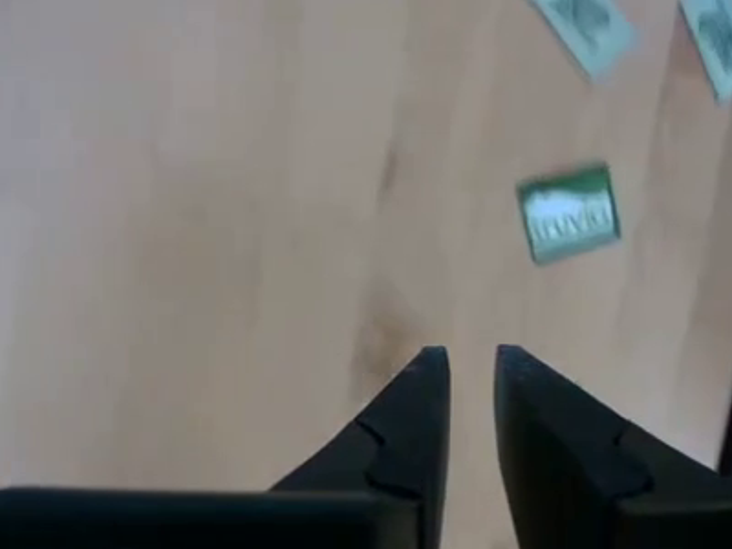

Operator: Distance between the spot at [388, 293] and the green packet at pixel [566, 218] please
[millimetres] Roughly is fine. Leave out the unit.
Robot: 98
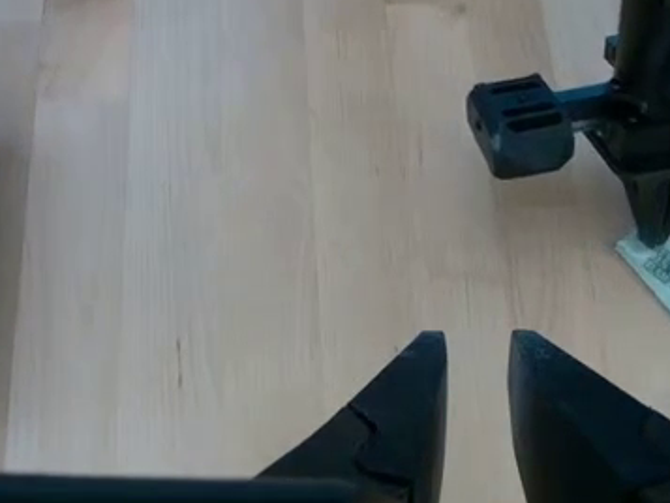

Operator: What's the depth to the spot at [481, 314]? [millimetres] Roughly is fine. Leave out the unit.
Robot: 297
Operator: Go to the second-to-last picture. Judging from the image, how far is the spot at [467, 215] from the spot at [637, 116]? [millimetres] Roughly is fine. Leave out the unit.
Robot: 107
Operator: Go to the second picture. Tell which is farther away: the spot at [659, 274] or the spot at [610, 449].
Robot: spot at [659, 274]
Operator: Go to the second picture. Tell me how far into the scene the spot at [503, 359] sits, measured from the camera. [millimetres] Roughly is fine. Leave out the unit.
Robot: 290
